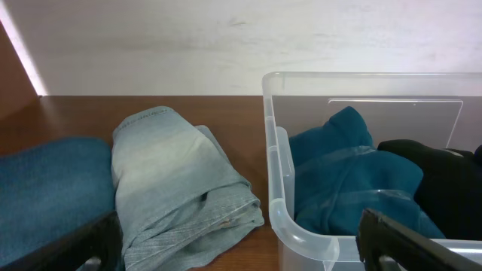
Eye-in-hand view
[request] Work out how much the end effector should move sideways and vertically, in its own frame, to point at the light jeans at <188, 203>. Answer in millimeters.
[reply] The in-plane displacement from the gripper axis to the light jeans at <188, 203> amounts to 56 millimetres left and 107 millimetres down.
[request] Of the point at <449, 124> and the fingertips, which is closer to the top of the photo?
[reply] The point at <449, 124> is nearer the top of the photo than the fingertips.
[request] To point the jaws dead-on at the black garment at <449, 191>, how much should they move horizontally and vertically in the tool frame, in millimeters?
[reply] The gripper should go 205 millimetres right and 82 millimetres down.
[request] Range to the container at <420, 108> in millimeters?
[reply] Estimated at 356 millimetres.
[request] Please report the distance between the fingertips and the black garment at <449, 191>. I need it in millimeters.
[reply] About 251 millimetres straight-line.
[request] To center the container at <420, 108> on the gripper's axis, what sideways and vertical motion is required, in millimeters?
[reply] In the tool frame, pointing the fingers straight at the container at <420, 108> calls for a shift of 263 millimetres right and 47 millimetres down.
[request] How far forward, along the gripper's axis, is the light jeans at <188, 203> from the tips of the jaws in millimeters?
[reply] 131 millimetres.
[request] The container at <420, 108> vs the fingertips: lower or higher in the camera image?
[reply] The container at <420, 108> is higher in the camera image.
